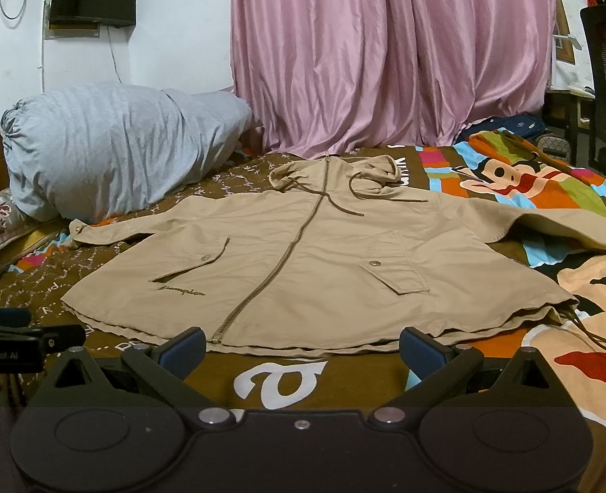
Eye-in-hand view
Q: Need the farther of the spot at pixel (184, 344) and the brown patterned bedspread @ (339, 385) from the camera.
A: brown patterned bedspread @ (339, 385)
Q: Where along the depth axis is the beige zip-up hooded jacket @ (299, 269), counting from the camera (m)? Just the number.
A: 0.371
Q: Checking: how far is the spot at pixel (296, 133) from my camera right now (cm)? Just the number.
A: 131.6
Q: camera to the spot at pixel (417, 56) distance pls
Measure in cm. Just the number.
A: 108.7
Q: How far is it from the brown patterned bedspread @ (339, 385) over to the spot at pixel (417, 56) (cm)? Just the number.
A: 141.5
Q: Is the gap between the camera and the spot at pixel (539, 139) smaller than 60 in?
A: Yes.
